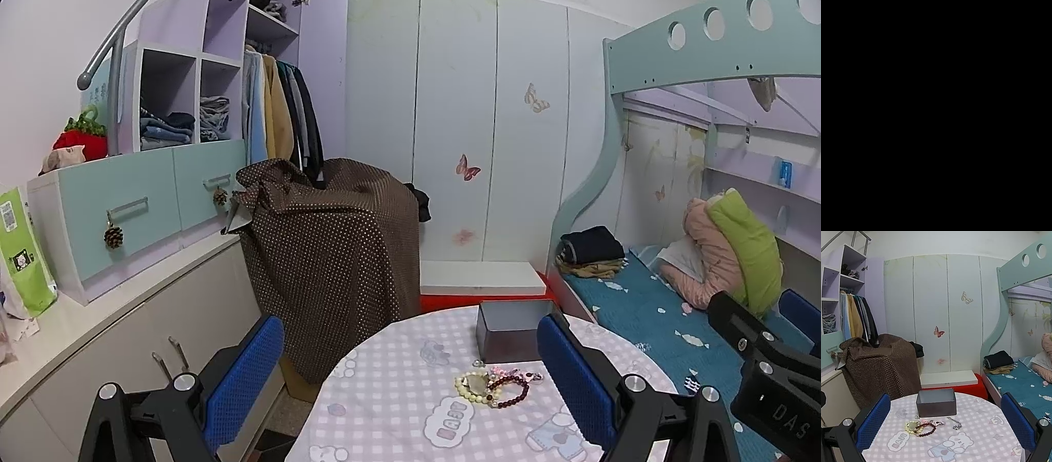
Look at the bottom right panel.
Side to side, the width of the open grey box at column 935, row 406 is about 5.6 inches.
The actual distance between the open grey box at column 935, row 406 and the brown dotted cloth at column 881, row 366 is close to 22.4 inches.
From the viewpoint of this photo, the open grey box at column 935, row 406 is 18.2 inches away.
